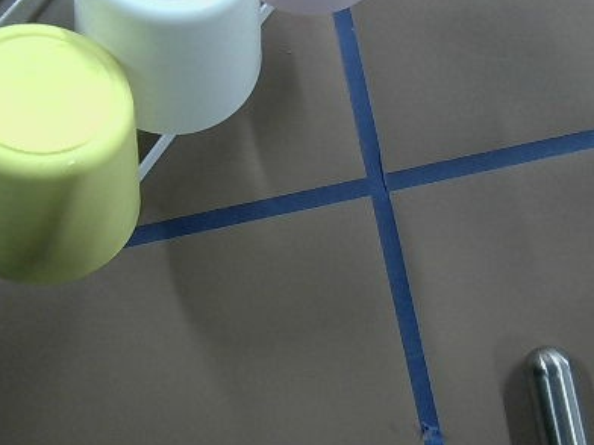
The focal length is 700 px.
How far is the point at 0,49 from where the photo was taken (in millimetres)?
229

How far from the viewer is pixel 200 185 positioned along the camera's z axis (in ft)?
1.23

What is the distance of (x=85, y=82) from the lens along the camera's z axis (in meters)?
0.23

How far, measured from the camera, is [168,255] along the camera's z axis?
0.38 m

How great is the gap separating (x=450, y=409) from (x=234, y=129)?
186mm

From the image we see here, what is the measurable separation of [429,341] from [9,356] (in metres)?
0.22

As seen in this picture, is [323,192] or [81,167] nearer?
[81,167]

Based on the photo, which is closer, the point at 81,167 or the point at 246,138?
the point at 81,167

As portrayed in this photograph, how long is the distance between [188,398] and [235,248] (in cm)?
8.2

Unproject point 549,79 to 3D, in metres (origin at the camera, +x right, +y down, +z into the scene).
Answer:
(0.133, -0.076, 0.362)

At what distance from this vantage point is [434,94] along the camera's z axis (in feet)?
1.20

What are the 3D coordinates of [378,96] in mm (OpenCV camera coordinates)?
(43, -67, 369)

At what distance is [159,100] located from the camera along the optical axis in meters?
0.26

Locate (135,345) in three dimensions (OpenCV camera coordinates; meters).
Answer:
(-0.084, 0.064, 0.377)

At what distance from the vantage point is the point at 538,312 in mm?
362

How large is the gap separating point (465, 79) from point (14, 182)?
0.23 metres

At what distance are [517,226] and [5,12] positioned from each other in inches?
11.40

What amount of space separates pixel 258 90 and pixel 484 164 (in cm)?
12.5

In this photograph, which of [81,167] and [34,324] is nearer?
[81,167]

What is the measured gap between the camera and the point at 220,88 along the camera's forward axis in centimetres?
26.3

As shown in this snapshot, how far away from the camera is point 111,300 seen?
378 millimetres
